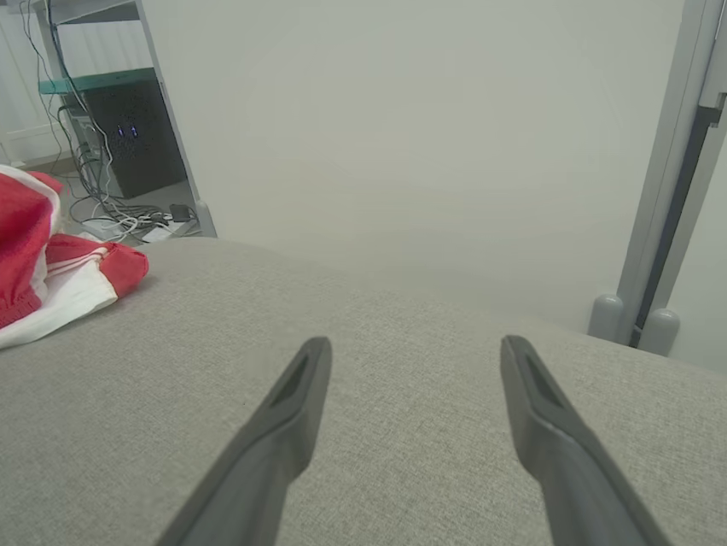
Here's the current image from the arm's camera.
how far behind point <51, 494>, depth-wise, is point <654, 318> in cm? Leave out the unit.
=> 32
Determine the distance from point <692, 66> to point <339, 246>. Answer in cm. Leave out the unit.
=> 63
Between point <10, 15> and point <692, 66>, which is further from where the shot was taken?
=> point <10, 15>
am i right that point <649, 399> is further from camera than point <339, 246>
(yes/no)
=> no
